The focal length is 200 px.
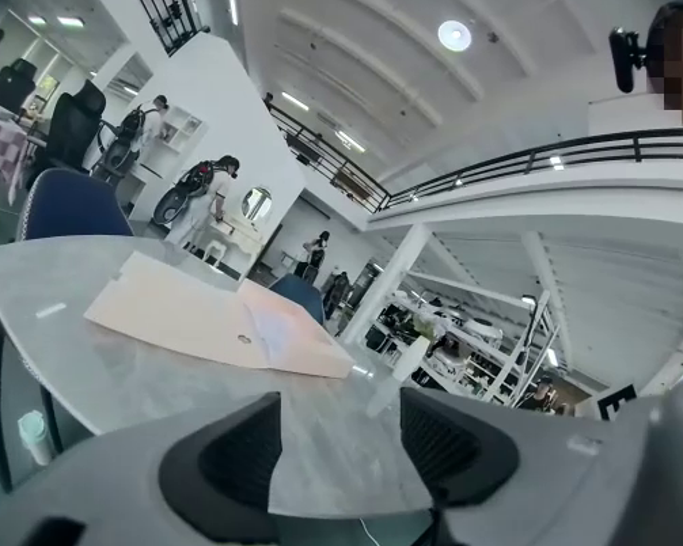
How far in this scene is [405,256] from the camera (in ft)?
9.977

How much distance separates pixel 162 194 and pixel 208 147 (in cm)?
110.3

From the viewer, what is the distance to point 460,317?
189.1cm

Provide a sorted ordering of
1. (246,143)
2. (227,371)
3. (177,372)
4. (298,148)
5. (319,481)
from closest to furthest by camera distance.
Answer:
(319,481) → (177,372) → (227,371) → (246,143) → (298,148)

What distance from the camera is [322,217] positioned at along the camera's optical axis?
18.637 feet

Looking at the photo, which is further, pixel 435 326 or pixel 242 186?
pixel 242 186

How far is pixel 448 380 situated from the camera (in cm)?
156.5

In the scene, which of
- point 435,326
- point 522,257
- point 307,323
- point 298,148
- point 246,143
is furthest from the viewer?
point 298,148

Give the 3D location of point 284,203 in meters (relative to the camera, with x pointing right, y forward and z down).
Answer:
(-0.970, 3.399, -1.214)

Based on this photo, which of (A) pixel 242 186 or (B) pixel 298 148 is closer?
(A) pixel 242 186

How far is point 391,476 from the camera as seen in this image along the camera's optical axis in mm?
229

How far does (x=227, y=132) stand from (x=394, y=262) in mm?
3555

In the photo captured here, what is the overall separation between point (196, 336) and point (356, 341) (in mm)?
2887

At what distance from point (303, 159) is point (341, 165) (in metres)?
0.995

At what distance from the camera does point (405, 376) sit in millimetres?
777

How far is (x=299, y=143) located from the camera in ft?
15.815

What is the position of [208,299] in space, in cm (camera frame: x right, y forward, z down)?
(-31.3, 42.9, 5.8)

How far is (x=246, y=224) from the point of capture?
3093 mm

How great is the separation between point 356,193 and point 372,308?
3.716 metres

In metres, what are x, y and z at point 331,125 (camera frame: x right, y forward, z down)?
(-0.342, 7.104, -5.697)

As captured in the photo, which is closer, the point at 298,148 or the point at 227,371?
the point at 227,371

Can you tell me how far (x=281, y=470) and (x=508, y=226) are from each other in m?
2.604

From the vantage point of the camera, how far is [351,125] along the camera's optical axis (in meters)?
7.016
